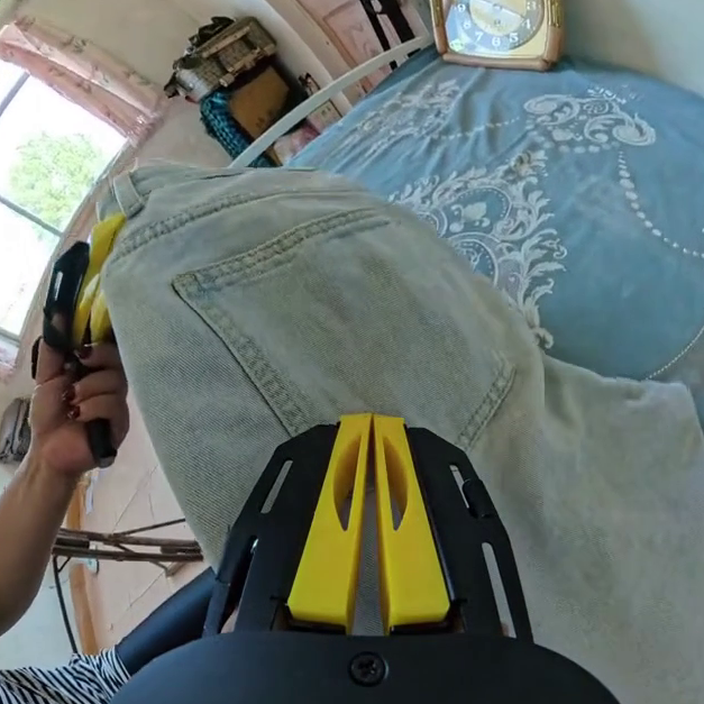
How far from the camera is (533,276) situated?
1.271 feet

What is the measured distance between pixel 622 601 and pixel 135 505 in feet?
10.14

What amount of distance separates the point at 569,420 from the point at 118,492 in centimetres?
359.8

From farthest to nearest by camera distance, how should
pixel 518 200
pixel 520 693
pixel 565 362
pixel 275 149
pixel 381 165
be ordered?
pixel 275 149, pixel 381 165, pixel 518 200, pixel 565 362, pixel 520 693

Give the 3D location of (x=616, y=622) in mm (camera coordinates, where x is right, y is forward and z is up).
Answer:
(239, 142, -221)

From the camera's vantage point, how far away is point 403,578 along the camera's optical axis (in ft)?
0.18

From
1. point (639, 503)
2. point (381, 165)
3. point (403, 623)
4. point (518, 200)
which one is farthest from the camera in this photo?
point (381, 165)

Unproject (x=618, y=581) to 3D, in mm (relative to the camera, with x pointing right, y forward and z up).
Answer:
(239, 163, -186)

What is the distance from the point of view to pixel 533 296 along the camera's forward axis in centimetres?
37.4

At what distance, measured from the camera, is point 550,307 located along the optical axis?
1.167 ft

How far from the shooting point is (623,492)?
19.9 cm

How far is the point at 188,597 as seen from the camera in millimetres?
319

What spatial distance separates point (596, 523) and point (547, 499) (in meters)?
0.06

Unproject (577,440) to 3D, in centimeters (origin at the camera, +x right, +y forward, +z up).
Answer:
(21.4, 24.2, -7.3)

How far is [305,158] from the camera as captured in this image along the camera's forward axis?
0.98 metres

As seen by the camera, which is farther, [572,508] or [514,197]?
[514,197]

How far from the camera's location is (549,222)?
41.2 cm

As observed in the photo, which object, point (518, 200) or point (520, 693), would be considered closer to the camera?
point (520, 693)

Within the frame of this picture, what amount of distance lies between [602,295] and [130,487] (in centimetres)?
330.8

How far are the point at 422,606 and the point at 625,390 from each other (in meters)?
0.32

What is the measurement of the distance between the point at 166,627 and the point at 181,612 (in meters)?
0.04

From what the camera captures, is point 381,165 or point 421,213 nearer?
point 421,213

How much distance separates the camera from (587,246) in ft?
1.20
